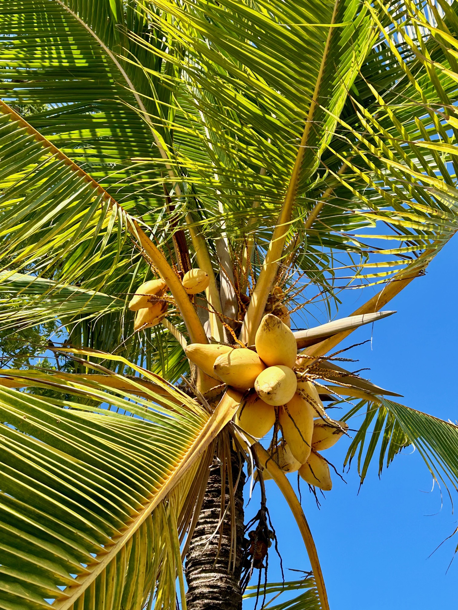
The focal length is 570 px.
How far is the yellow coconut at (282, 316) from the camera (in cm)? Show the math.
Edges: (272, 310), (290, 326)
Actual span: about 9.9 cm
Span in pixels = sqrt((290 - 272)^2 + (326 - 310)^2) = 24 px
Depth = focal length * actual span / span in pixels = 570 * 9.9 / 24 = 235.1 cm
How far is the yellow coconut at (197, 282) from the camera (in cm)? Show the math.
Edges: (182, 281), (209, 281)
Actual span: about 11.4 cm
Span in pixels = 209 - 182 = 27 px
Depth = focal length * actual span / span in pixels = 570 * 11.4 / 27 = 240.7 cm
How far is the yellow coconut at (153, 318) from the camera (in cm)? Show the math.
Edges: (134, 322), (167, 309)
Actual span: about 15.6 cm
Span in pixels = sqrt((167 - 134)^2 + (322 - 309)^2) = 35 px
Depth = focal length * actual span / span in pixels = 570 * 15.6 / 35 = 254.1 cm
